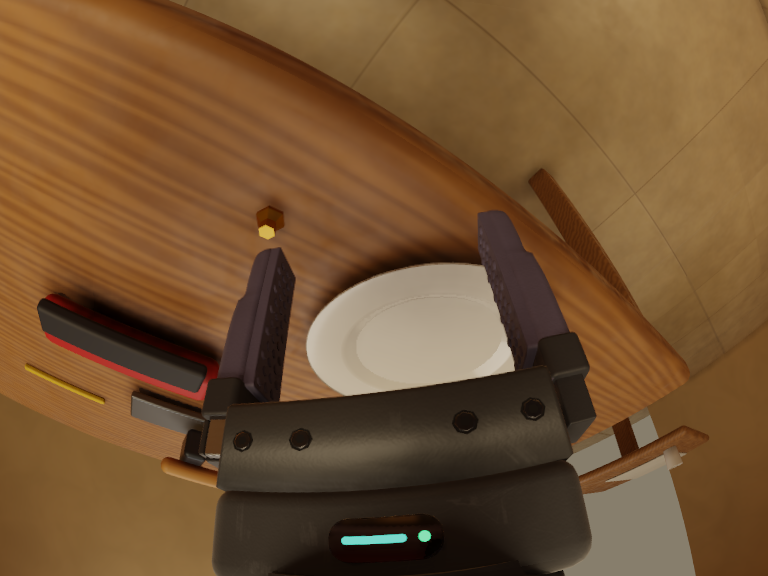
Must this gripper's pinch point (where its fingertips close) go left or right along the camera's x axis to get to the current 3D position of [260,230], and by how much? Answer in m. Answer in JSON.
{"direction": "left", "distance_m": 0.081}

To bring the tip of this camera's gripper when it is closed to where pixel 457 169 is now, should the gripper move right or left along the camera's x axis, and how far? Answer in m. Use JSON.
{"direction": "right", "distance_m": 0.052}

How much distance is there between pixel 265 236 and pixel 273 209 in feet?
0.063

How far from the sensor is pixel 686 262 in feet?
4.550

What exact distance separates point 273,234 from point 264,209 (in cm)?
1.9

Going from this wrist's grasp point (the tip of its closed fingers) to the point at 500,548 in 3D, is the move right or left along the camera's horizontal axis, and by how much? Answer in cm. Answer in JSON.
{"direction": "right", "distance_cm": 1.9}

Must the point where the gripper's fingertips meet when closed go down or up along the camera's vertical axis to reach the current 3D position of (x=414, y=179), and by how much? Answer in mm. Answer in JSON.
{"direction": "up", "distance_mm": 55}

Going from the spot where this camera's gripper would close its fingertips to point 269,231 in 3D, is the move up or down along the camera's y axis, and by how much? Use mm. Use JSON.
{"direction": "up", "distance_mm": 23}

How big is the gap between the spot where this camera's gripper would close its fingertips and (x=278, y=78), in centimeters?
13.1

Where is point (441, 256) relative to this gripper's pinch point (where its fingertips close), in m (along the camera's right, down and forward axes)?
(0.045, -0.009, 0.152)

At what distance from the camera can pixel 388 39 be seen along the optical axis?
0.767 meters

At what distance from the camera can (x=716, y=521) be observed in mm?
1683

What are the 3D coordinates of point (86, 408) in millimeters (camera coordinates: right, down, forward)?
(-548, 222, 501)

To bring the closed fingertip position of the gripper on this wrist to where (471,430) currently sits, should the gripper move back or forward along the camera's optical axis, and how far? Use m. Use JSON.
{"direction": "back", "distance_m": 0.068}

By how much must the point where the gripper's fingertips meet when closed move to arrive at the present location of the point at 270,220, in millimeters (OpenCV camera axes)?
(-75, -31, 108)

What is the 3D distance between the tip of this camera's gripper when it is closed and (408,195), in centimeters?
12.2

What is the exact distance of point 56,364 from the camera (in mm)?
391

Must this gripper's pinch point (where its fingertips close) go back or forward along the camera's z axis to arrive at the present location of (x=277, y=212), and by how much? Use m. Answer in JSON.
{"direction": "forward", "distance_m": 0.111}

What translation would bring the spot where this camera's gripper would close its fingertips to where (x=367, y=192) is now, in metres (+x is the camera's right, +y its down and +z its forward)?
(-0.010, -0.048, 0.108)

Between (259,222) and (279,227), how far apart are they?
0.048ft
